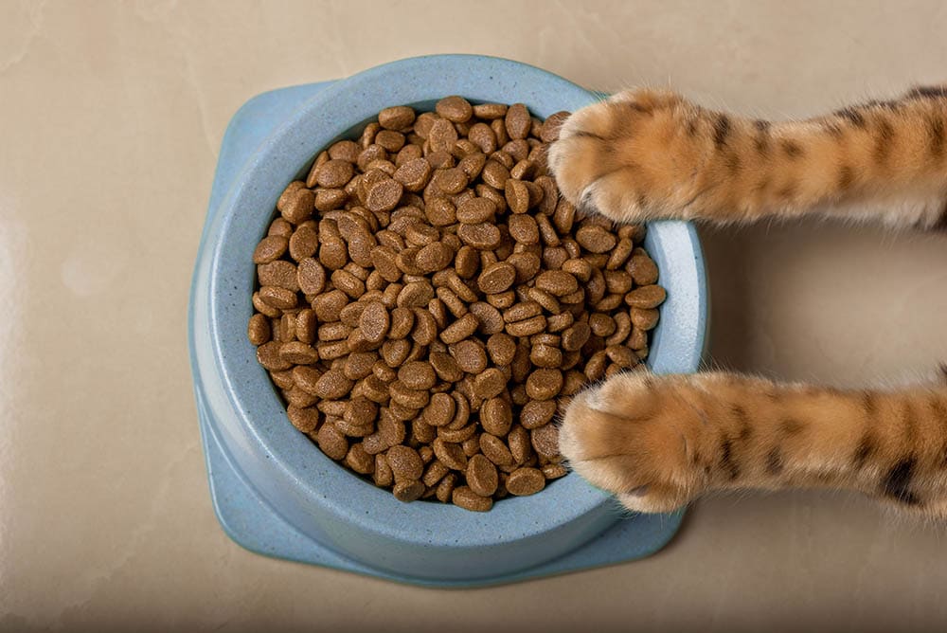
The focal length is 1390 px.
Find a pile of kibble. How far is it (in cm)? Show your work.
Pixel: (444, 301)
Endpoints: (436, 495), (455, 97)
Apparent span = √((455 − 436)² + (495 − 97)²) = 398 px
Actual span ≈ 10.8 cm
Distance = focal length × actual span / apparent span = 1390 × 10.8 / 398 = 37.7 cm
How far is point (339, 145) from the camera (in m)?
0.39
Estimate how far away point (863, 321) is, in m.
0.46
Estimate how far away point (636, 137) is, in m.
0.37
